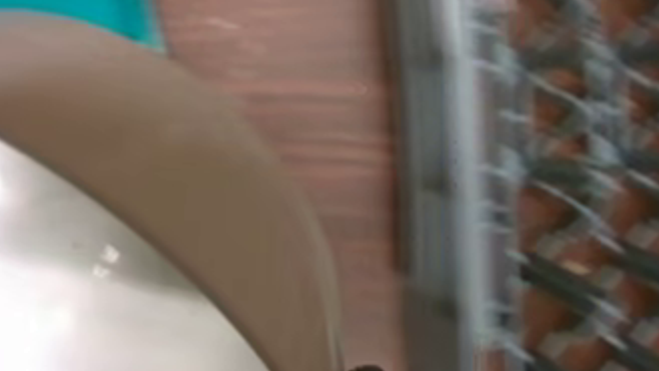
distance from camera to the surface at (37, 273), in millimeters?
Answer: 133mm
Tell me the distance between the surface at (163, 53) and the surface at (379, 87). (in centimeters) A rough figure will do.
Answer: 11cm
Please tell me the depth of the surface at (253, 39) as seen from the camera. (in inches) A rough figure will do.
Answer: 13in
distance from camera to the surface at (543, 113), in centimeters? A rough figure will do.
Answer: 33cm
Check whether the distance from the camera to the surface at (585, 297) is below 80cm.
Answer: Yes
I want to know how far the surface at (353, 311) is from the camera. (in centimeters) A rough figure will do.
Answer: 34cm
